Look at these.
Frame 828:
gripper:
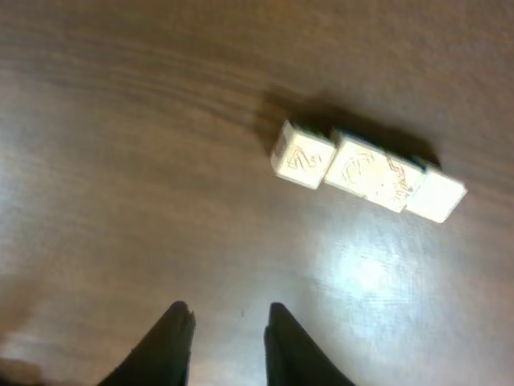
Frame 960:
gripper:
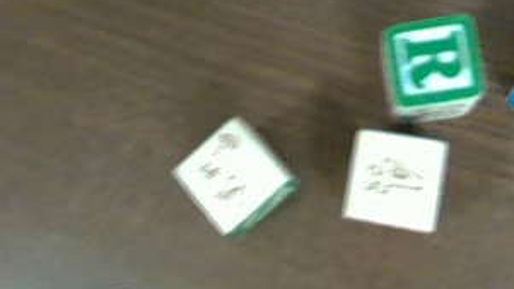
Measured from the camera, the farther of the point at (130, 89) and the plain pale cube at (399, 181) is the point at (130, 89).
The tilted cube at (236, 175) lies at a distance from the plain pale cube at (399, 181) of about 5.6 centimeters.
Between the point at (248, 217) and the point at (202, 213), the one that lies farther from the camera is the point at (202, 213).
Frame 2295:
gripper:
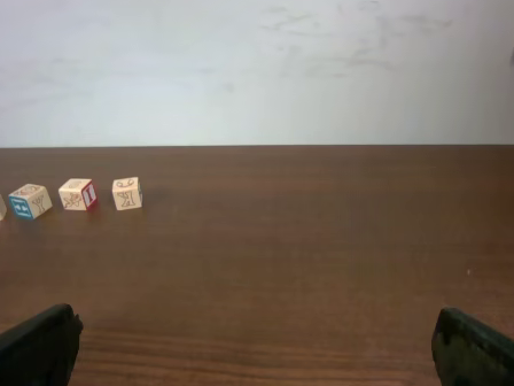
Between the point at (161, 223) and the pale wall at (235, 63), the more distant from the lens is the pale wall at (235, 63).
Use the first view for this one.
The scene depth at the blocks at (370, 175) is 22.8 centimeters.
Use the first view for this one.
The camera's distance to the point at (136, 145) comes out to 23.9 centimeters.
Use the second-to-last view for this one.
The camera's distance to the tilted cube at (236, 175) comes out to 19.6 centimeters.
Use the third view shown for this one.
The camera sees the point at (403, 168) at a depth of 54.1 centimeters.
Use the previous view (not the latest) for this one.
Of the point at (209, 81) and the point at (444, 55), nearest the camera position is the point at (444, 55).
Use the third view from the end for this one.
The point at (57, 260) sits 27.3 centimeters from the camera.
